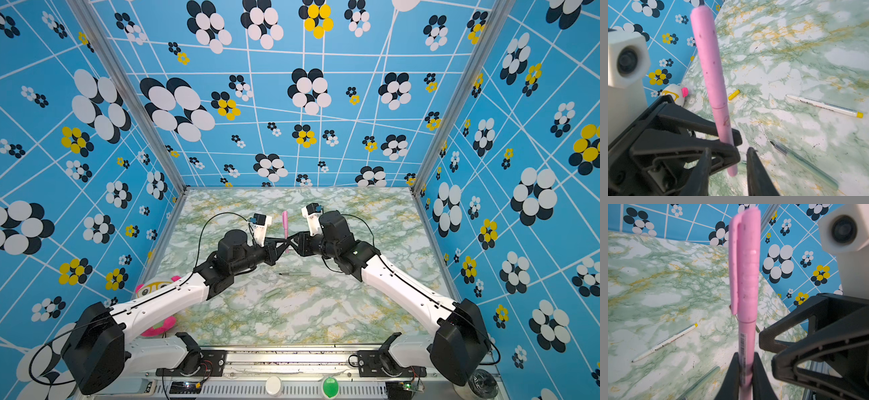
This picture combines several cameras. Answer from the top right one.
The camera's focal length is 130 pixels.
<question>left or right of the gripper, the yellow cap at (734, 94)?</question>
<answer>I'm going with right.</answer>
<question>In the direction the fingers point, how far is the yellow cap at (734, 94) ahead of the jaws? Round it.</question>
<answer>Looks like 0.28 metres.</answer>
